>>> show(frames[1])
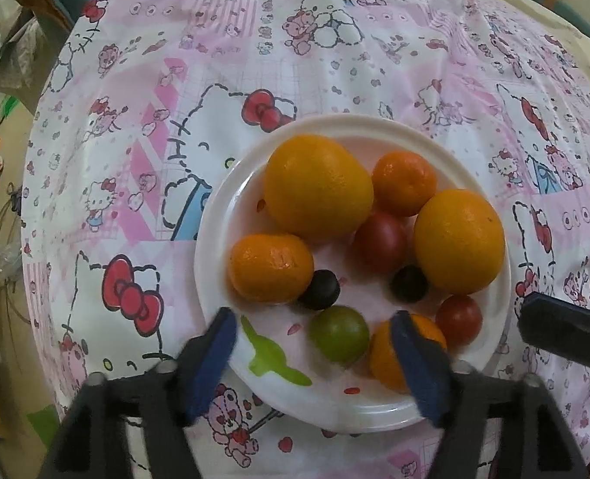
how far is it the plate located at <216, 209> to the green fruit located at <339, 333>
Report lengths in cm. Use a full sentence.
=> A straight line from the plate located at <216, 209> to the green fruit located at <339, 333> would be 9.5 cm long.
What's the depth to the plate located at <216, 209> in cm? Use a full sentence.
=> The distance between the lens and the plate located at <216, 209> is 14.6 cm.
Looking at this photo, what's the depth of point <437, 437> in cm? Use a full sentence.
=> In this image, the depth of point <437, 437> is roughly 12.4 cm.
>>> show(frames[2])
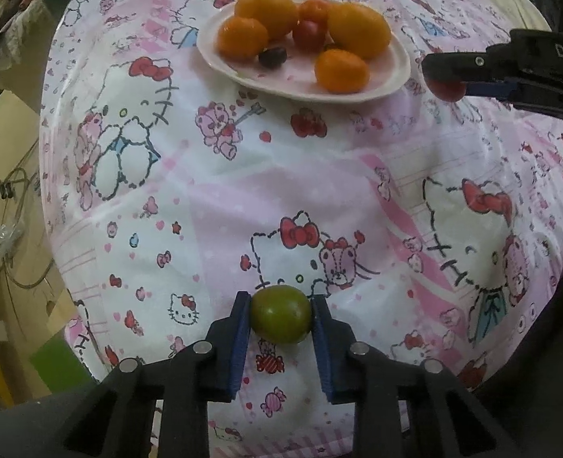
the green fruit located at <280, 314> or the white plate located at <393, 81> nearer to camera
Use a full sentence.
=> Looking at the green fruit located at <280, 314> and the white plate located at <393, 81>, what sits nearer the lens is the green fruit.
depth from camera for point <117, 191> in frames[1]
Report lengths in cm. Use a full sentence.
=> Point <117, 191> in frames[1] has a depth from the camera of 14.6 cm.
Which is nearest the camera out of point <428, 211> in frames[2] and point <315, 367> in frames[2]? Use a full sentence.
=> Checking point <428, 211> in frames[2] against point <315, 367> in frames[2], the one with less depth is point <315, 367> in frames[2].
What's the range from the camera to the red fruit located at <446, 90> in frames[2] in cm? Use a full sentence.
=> The picture puts the red fruit located at <446, 90> in frames[2] at a depth of 10.7 cm.
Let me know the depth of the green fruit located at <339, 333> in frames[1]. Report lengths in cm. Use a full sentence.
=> As far as I can tell, the green fruit located at <339, 333> in frames[1] is 13.2 cm from the camera.
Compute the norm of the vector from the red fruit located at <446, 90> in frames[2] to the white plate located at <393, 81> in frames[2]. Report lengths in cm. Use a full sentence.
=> The distance from the red fruit located at <446, 90> in frames[2] to the white plate located at <393, 81> in frames[2] is 7.2 cm.
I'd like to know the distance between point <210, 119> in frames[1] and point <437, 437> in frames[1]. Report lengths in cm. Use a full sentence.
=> The 3D distance between point <210, 119> in frames[1] and point <437, 437> in frames[1] comes to 28.1 cm.
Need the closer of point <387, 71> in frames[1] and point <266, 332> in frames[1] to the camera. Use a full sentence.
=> Of point <266, 332> in frames[1] and point <387, 71> in frames[1], the one nearer the lens is point <266, 332> in frames[1].
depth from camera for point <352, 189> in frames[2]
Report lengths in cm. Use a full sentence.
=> Point <352, 189> in frames[2] is at a depth of 15.9 cm.
